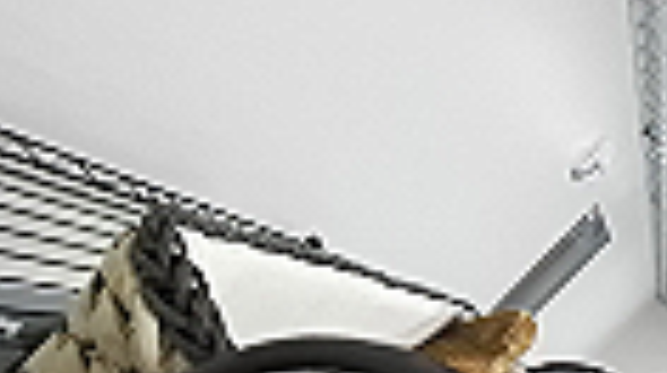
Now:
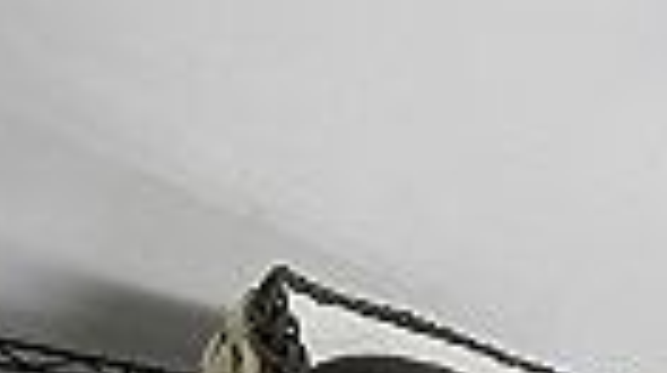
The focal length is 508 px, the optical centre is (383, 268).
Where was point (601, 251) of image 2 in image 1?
[375, 65]
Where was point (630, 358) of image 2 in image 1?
[411, 183]
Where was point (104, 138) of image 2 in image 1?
out of view
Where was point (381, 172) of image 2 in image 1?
out of view
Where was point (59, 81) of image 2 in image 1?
out of view
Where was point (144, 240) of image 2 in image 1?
out of view
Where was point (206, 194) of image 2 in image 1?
out of view
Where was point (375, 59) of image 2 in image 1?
out of view
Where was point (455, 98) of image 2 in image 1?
out of view
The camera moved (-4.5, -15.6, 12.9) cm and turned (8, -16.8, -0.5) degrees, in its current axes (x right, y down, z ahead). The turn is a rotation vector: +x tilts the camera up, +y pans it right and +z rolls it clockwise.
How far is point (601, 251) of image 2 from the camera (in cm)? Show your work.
Match in image 1: (375, 65)
Lens distortion: small
With the camera's turn undone = (375, 65) rotated by (-8, 16.8, 0.5) degrees = (526, 138)
Shift in y = 138 - 251 = -113 px
Pixels from centre = 138 - 268 = -130 px
Depth = (focal length * move down - pixels from centre * move ahead) / shift = (508 * (-15.6) - (-130) * 12.9) / (-113) = (-7924.8 - (-1677)) / (-113) = -6247.8 / (-113) = 55.3 cm
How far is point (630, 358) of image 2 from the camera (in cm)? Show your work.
Match in image 1: (411, 183)
Lens distortion: small
With the camera's turn undone = (411, 183) rotated by (-8, 16.8, 0.5) degrees = (567, 253)
Shift in y = 253 - 358 = -105 px
Pixels from centre = 253 - 268 = -15 px
Depth = (focal length * move down - pixels from centre * move ahead) / shift = (508 * (-15.6) - (-15) * 12.9) / (-105) = (-7924.8 - (-193.5)) / (-105) = -7731.3 / (-105) = 73.6 cm
